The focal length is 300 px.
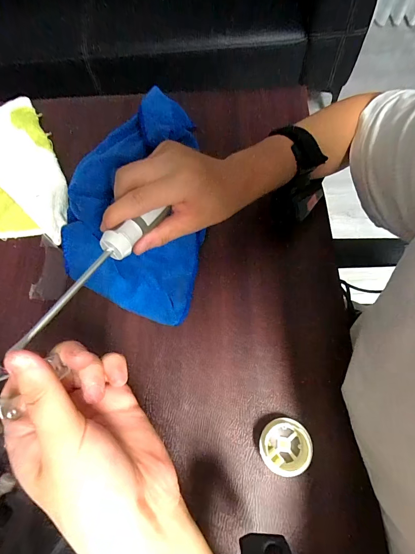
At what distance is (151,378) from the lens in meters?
0.329

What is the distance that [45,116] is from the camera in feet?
1.550

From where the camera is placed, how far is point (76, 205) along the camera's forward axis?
1.201 ft

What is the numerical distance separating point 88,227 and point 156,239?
0.148m

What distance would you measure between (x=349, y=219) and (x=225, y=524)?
126.0cm

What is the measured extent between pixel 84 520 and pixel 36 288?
0.944 feet

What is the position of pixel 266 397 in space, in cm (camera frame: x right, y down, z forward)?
(6.1, 12.6, 31.4)

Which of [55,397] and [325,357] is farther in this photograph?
[325,357]

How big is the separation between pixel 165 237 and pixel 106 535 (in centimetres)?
18.9

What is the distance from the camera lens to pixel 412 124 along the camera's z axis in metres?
0.282

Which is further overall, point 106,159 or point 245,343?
point 106,159

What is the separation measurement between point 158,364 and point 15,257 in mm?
240

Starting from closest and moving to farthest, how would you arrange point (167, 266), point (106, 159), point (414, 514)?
point (414, 514) < point (167, 266) < point (106, 159)

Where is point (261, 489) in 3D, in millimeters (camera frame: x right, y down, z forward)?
(52, 203, 289)

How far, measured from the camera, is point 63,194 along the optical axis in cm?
39.4

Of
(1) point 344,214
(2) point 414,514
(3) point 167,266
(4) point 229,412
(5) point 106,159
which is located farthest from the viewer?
(1) point 344,214

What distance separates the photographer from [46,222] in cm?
39.5

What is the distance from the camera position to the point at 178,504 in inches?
6.70

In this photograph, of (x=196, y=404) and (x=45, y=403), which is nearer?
(x=45, y=403)

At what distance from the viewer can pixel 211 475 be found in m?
0.296

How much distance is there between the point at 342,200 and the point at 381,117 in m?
1.021

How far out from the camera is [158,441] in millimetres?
186

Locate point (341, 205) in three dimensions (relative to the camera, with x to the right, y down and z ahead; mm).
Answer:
(562, -300, 1264)
